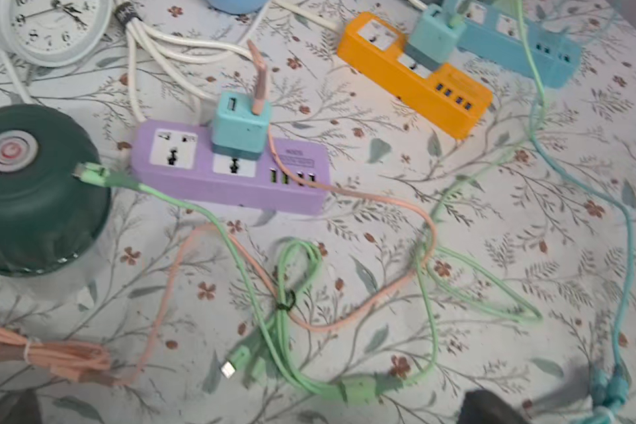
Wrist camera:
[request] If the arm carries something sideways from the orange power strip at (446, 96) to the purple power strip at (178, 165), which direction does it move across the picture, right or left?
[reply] Left.
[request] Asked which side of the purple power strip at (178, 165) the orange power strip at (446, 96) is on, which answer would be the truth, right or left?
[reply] Right.
